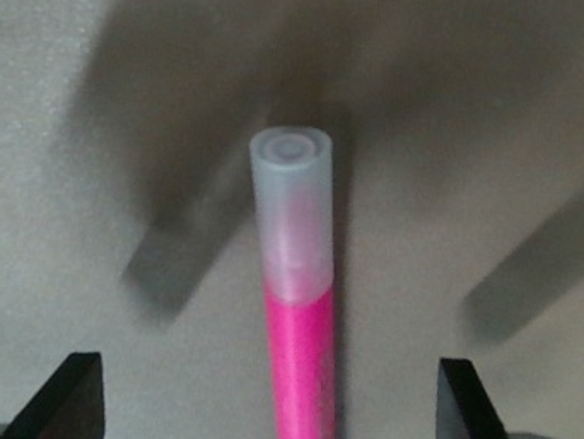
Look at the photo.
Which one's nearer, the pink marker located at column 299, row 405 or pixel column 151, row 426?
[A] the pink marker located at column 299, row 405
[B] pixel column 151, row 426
[A]

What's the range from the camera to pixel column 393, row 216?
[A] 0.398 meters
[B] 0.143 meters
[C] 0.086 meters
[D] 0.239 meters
[B]

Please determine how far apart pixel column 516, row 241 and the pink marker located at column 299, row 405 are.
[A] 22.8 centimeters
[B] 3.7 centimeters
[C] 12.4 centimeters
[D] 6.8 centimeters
[D]

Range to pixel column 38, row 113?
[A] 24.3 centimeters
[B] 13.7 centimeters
[B]

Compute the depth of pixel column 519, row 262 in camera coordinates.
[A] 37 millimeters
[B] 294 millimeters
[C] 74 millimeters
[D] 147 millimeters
[D]

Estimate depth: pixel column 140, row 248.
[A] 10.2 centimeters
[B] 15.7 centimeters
[B]

